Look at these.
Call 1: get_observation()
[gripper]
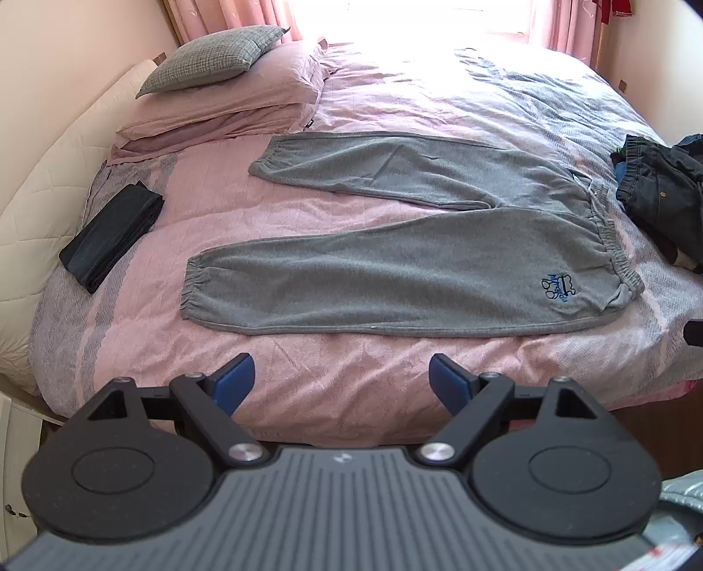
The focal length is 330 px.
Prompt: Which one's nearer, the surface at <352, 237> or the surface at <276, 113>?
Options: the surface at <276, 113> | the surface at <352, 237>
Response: the surface at <352, 237>

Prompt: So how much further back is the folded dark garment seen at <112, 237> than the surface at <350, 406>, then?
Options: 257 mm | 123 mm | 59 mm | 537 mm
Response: 257 mm

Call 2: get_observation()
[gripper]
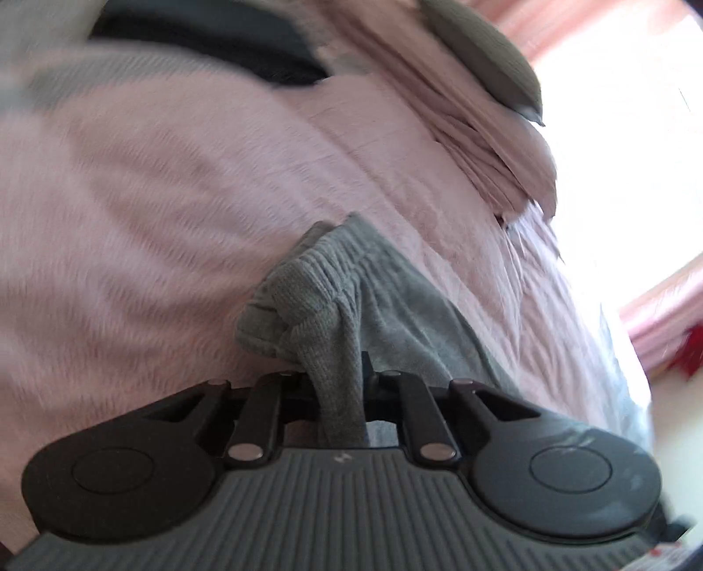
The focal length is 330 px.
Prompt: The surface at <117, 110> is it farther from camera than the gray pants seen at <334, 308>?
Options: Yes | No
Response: Yes

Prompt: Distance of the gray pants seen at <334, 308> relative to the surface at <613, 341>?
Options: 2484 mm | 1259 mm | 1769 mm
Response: 1259 mm

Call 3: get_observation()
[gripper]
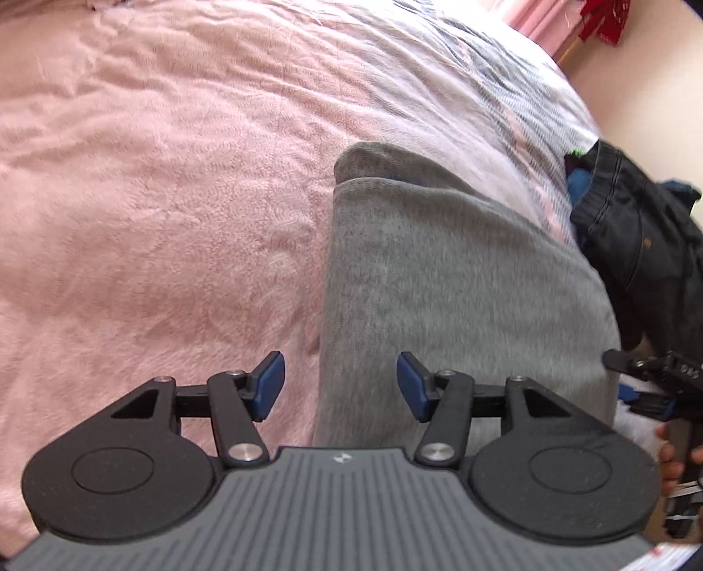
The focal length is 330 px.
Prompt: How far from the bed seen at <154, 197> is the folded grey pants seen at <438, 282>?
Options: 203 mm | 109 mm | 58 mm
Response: 203 mm

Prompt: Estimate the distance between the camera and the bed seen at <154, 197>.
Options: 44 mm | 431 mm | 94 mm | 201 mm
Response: 201 mm

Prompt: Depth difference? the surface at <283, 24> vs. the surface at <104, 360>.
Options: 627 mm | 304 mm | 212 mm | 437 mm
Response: 212 mm

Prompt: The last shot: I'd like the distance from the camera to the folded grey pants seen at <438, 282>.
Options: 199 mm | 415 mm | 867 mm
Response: 199 mm

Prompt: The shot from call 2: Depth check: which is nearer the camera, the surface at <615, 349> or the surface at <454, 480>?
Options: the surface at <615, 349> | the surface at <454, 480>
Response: the surface at <454, 480>

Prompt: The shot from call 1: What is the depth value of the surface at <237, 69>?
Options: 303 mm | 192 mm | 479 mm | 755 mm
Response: 755 mm

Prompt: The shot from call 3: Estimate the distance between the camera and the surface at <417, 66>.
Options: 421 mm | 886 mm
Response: 421 mm

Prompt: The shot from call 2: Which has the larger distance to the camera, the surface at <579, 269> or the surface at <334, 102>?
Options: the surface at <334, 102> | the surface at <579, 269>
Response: the surface at <579, 269>

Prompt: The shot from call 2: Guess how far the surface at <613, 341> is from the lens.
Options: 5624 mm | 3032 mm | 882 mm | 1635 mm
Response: 882 mm

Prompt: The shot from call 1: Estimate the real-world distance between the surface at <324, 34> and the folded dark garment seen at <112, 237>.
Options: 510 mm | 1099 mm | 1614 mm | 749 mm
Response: 1614 mm

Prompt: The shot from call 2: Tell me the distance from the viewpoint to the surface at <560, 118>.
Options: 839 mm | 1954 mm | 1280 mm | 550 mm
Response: 1280 mm

